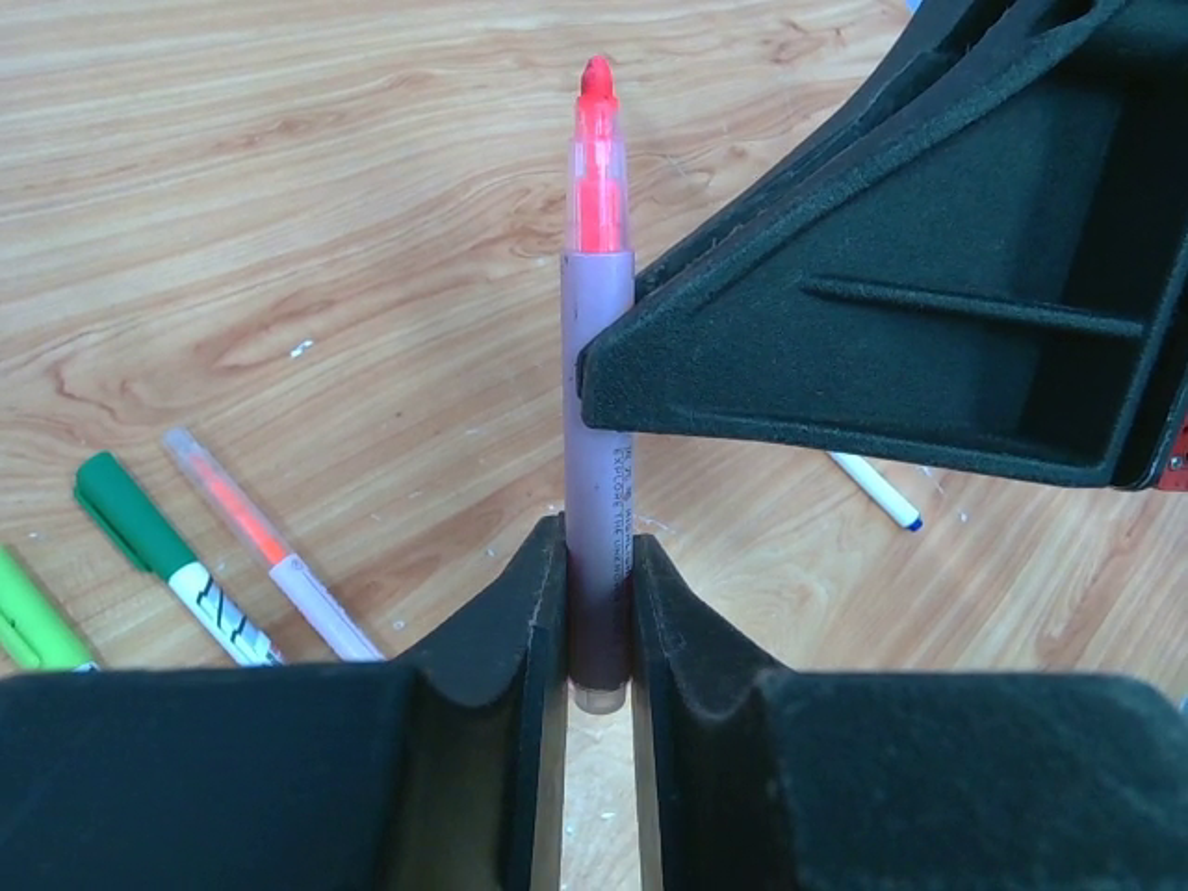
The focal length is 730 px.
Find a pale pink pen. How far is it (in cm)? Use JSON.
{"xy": [596, 260], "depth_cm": 10.2}
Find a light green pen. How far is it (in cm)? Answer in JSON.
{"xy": [34, 635], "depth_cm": 18.6}
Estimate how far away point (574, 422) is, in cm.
11.3
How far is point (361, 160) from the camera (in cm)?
29.5
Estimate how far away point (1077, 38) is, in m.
0.090
